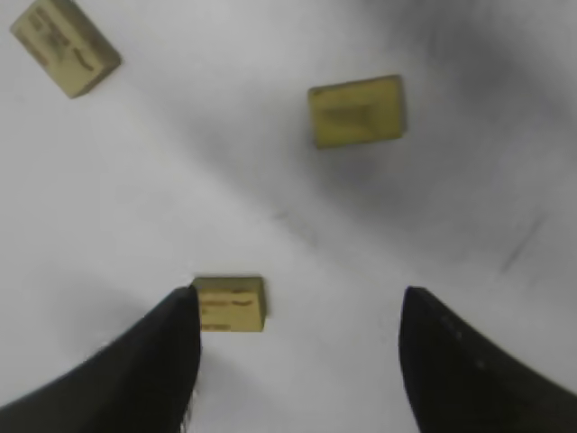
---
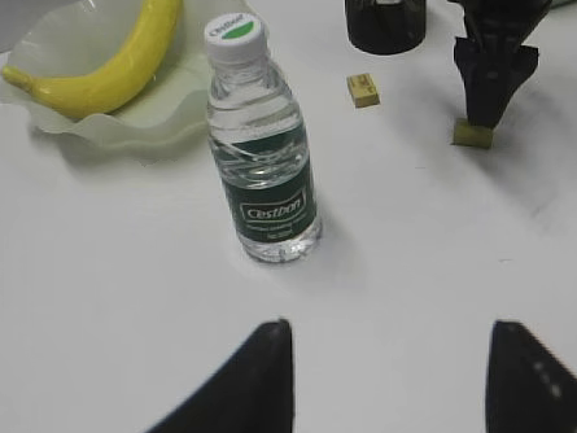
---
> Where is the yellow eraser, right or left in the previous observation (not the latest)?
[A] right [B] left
[B]
